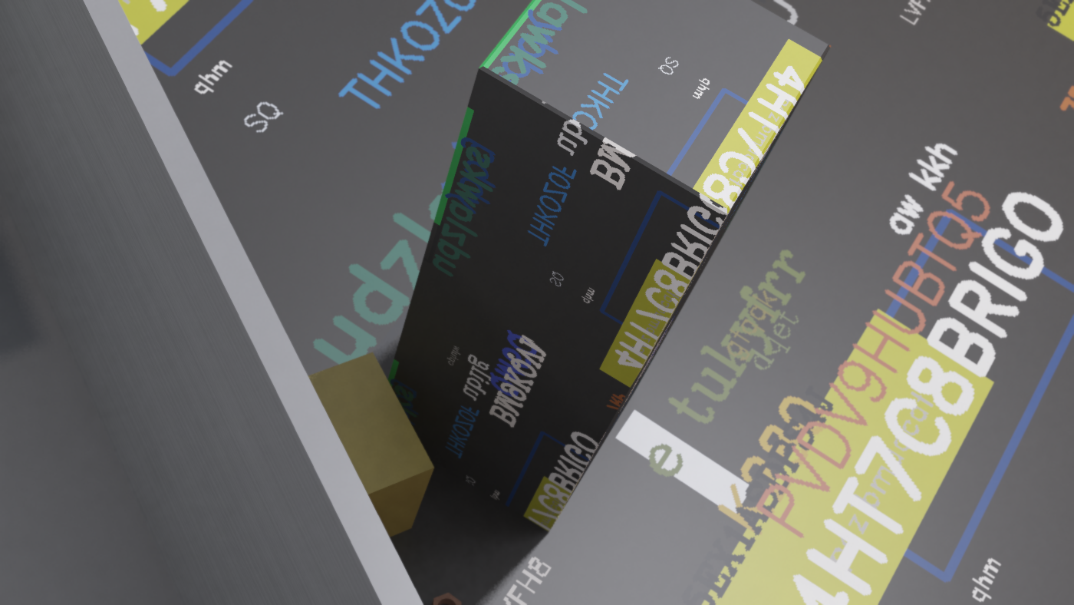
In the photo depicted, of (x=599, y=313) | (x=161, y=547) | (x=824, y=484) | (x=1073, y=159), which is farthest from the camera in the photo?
(x=1073, y=159)

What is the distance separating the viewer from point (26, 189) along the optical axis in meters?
0.560

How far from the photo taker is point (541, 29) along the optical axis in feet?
1.439

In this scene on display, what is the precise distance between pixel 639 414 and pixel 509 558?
3.13 inches

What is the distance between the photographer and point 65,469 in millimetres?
568

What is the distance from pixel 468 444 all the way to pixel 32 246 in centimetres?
16.9

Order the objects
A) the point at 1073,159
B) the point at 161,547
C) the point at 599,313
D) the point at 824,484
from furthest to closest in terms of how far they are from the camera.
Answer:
the point at 1073,159
the point at 824,484
the point at 161,547
the point at 599,313

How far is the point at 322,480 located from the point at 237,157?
1.059 feet

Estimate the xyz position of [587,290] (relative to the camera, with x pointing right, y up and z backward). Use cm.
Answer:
(1.4, 0.3, -47.6)

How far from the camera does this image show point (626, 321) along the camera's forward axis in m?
0.478

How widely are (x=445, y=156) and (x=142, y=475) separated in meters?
0.197

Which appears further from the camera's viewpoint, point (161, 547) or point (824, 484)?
point (824, 484)

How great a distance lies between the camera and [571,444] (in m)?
0.544

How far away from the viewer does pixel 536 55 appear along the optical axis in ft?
1.423

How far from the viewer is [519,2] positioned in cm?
72.1

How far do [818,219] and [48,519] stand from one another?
0.331 m

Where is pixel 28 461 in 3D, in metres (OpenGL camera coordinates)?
(-0.173, -0.054, -0.566)

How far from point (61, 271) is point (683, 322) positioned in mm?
240

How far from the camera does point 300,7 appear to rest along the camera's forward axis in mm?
694

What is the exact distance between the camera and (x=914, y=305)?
26.92 inches

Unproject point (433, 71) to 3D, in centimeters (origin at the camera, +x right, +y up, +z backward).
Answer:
(-4.3, 9.6, -69.2)

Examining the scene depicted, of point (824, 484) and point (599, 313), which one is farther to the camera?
point (824, 484)
